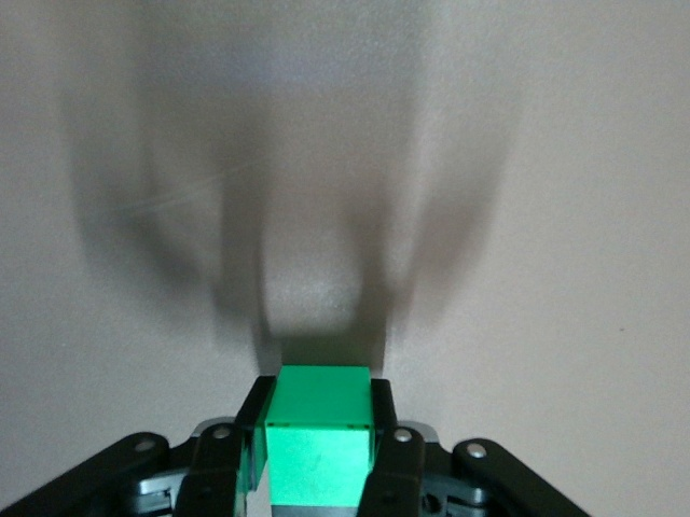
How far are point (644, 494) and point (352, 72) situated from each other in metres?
0.23

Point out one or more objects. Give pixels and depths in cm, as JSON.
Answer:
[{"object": "green cube", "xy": [315, 447], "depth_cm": 12.2}]

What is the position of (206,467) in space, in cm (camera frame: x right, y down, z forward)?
(-3.3, 4.8, 9.7)

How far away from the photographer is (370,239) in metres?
0.15

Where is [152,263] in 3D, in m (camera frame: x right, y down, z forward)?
(-0.070, 0.000, 0.148)

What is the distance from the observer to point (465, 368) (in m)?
0.17

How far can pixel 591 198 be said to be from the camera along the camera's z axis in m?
0.14

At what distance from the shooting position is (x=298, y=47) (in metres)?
0.12

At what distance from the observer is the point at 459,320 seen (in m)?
0.16

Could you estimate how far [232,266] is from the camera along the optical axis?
0.15 metres

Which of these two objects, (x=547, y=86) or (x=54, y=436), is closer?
(x=547, y=86)

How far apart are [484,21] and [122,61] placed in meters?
0.11

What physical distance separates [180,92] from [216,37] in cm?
2.0

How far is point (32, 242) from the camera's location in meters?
0.14

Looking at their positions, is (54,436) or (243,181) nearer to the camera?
(243,181)

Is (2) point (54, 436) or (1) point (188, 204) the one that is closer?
(1) point (188, 204)

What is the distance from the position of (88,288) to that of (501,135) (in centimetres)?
15.4

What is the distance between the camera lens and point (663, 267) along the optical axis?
0.505ft
